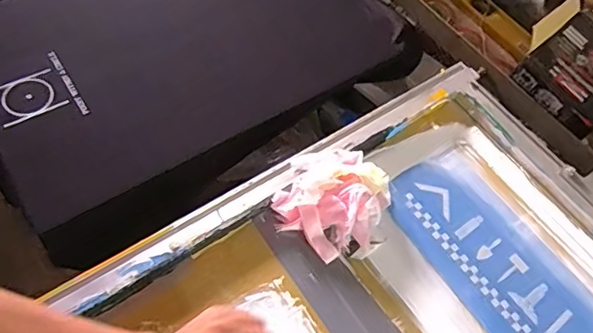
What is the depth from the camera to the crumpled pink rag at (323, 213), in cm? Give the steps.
Opposite edges: (270, 204), (390, 204)
Real span across the view ≈ 15.7 cm
Span in the image = 390 - 270 = 120 px
Focal length ≈ 530 px
Depth = focal length · real span / span in the image = 530 · 15.7 / 120 = 69.3 cm
